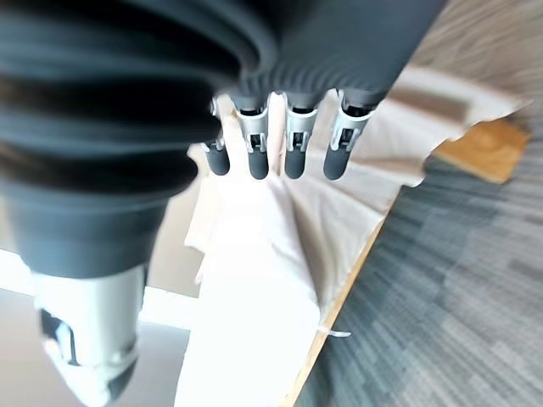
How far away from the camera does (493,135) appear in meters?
0.583

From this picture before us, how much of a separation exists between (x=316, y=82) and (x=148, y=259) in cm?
7.3

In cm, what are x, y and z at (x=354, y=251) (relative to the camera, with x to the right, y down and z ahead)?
(22.5, 8.3, 63.2)

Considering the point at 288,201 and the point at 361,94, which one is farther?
the point at 288,201

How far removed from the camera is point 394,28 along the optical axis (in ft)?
0.219

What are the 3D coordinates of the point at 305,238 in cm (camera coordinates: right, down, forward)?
(10.8, 5.1, 61.4)

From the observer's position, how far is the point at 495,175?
61.5 cm

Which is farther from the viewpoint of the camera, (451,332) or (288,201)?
(451,332)

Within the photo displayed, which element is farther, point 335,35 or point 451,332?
point 451,332

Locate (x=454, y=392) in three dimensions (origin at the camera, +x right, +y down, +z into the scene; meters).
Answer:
(0.435, 0.391, 0.592)

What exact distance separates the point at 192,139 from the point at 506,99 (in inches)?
27.84

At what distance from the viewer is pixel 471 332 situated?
598 mm

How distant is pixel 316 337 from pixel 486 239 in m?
0.460

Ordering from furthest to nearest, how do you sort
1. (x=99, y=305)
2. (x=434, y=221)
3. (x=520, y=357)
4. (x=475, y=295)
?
(x=434, y=221) → (x=475, y=295) → (x=520, y=357) → (x=99, y=305)

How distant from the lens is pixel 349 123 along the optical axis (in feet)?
0.402

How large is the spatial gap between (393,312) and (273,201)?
54.5 centimetres

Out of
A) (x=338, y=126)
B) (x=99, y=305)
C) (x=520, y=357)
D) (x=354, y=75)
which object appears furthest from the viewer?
(x=520, y=357)

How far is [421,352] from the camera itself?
0.695m

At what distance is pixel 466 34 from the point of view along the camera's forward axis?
2.831 feet

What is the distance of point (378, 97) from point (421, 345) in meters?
0.806

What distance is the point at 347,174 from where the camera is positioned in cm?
58.5

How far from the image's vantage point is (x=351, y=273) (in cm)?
64.8

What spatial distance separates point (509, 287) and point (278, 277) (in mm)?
479
